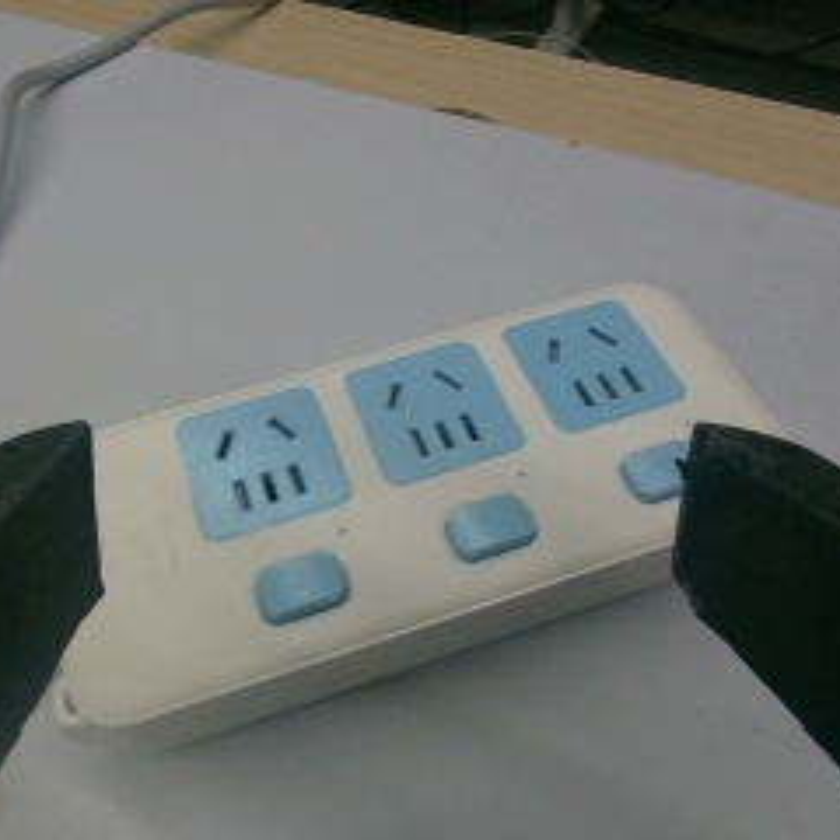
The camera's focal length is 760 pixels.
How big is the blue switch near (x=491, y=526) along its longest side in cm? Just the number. 2
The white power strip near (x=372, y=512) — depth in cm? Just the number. 17
